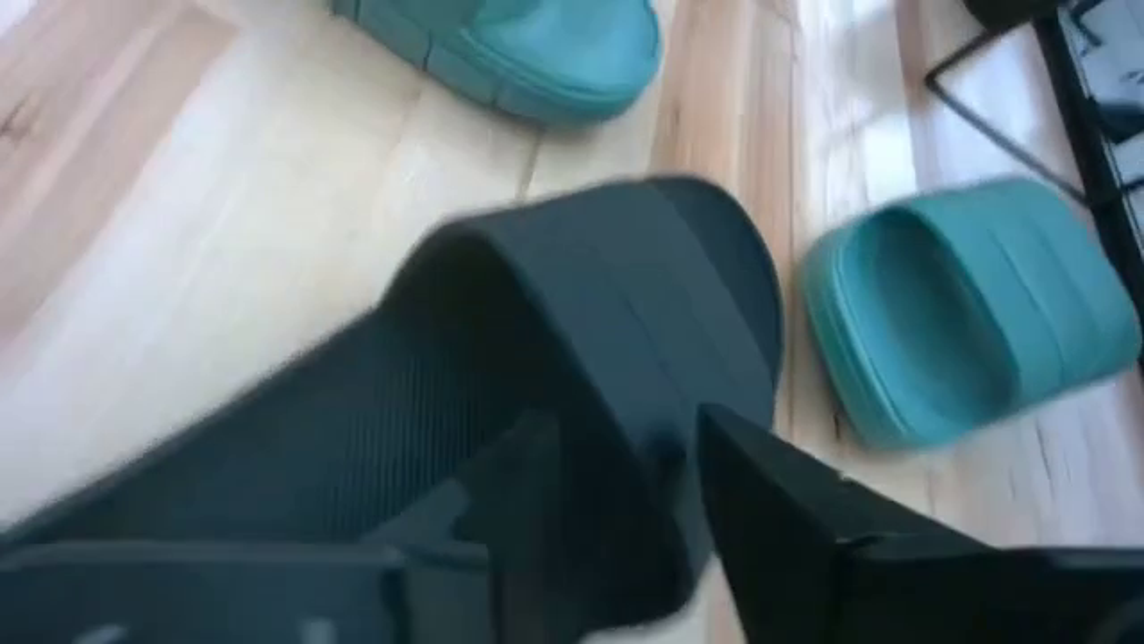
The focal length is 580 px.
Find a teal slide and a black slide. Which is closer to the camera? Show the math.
Teal slide: pixel (971, 310), depth ≈ 22.1 cm
Black slide: pixel (621, 319), depth ≈ 12.1 cm
Comparison: 12.1 < 22.1
Closer to the camera: black slide
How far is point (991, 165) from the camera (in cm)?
40.3
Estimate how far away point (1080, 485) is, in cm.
30.7
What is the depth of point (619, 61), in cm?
20.0
